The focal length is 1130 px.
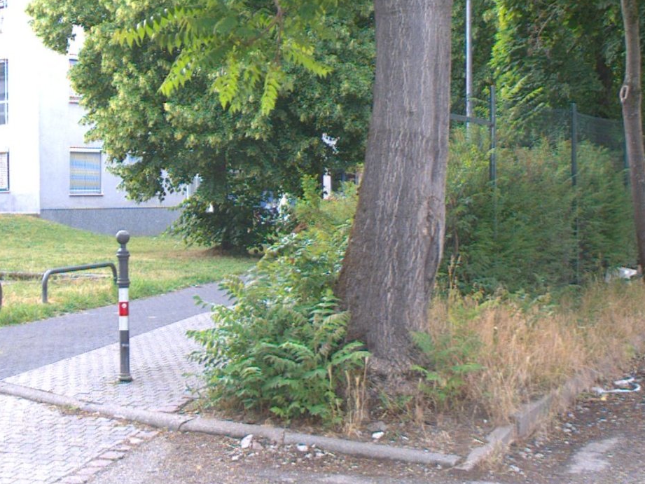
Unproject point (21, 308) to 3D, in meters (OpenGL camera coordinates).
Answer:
(-3.30, -0.71, -12.22)

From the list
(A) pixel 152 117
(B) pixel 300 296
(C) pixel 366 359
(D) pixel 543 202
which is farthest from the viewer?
(A) pixel 152 117

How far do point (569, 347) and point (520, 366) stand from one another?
1.18m

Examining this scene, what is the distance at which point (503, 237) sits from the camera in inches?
391

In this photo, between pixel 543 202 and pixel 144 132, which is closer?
pixel 543 202

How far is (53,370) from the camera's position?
8.72m

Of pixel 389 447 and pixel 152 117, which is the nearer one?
pixel 389 447

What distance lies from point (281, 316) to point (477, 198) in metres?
2.74

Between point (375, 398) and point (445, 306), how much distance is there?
1.44 metres

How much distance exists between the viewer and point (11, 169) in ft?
125

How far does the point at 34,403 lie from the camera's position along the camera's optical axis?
7630mm

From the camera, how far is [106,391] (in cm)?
783

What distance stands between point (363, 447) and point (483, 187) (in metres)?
4.08

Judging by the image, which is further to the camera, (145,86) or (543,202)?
(145,86)

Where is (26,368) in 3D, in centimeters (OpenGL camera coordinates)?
(-231, -95, -873)

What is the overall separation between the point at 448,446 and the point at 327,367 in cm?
87

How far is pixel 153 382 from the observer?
323 inches

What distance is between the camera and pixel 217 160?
22.3 metres

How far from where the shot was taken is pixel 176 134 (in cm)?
2162

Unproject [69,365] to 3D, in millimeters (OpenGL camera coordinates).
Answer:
(-1999, -939, -8858)

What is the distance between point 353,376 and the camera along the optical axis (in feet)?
21.6

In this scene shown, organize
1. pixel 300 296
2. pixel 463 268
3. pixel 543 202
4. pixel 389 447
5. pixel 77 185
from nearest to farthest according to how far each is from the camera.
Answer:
pixel 389 447
pixel 300 296
pixel 463 268
pixel 543 202
pixel 77 185

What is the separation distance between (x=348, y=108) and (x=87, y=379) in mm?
15091
